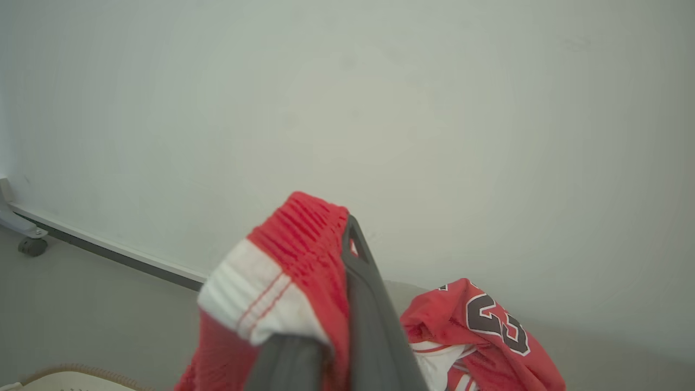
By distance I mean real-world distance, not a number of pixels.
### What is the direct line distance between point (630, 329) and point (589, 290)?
16.5 cm.

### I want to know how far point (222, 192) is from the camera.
65.8 cm.

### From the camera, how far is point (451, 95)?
50.6 cm.

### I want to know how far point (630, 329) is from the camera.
60.0 cm.

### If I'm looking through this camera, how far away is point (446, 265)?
63.0 cm.

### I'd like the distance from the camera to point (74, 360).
53.2 cm.

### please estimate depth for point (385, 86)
52.0 cm.

